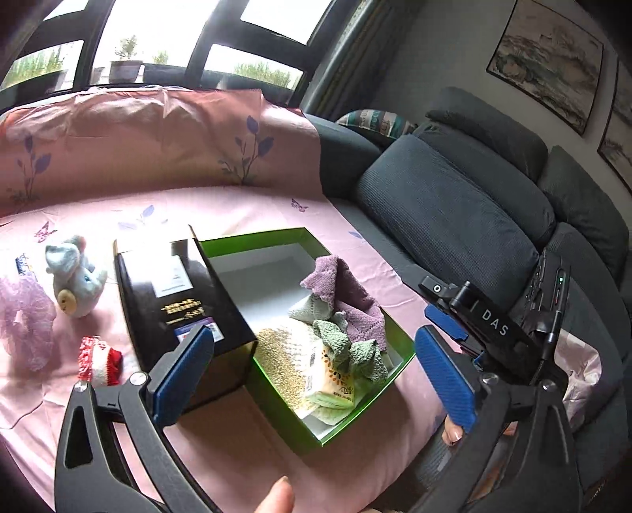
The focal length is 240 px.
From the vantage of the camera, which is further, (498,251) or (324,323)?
(498,251)

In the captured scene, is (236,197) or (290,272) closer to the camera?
(290,272)

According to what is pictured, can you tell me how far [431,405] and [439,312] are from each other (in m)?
0.202

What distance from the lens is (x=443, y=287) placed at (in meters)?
0.151

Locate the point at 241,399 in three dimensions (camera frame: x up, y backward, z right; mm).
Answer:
(-156, -226, -84)

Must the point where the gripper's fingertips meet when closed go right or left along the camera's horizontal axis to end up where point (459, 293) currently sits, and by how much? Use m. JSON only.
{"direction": "right", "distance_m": 0.086}

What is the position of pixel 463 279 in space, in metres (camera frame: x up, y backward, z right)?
(-0.062, -0.610, 0.426)

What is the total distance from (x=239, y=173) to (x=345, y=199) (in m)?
0.412

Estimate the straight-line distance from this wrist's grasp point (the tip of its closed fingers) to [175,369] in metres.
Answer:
0.078

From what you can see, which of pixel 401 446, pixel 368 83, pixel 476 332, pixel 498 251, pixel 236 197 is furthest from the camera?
pixel 368 83

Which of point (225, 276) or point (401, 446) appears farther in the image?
point (225, 276)

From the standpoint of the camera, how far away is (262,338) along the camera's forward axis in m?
0.252

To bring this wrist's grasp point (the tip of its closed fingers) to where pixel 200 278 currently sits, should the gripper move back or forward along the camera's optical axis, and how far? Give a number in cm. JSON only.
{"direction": "forward", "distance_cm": 5.3}

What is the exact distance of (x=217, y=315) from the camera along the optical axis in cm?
16.5

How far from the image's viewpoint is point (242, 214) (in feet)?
1.583

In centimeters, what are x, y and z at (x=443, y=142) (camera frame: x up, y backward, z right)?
(45.4, -77.6, 49.6)

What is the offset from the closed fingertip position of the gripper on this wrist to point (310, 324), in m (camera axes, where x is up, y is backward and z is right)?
(-0.053, -0.182, -0.008)

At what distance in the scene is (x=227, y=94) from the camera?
48.7cm

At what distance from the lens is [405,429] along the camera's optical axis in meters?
0.263

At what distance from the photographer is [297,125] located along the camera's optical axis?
635 millimetres

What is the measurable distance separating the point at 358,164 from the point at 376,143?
231mm

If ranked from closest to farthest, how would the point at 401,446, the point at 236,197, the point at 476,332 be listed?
1. the point at 476,332
2. the point at 401,446
3. the point at 236,197

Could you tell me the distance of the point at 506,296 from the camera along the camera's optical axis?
0.561 metres

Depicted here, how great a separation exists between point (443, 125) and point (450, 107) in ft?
0.309

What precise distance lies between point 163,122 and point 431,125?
0.967 m

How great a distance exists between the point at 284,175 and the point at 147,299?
0.571m

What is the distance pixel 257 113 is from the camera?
52.6cm
